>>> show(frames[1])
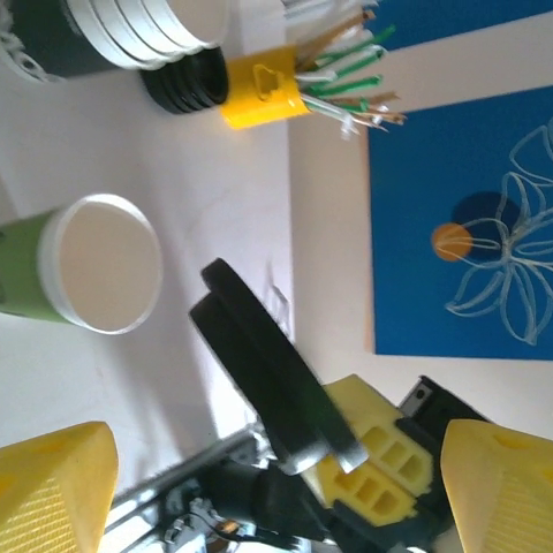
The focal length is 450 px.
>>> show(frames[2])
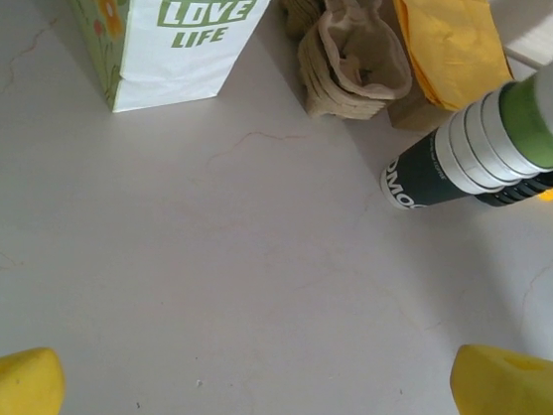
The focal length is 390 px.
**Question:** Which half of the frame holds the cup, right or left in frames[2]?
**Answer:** right

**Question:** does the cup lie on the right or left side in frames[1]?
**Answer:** left

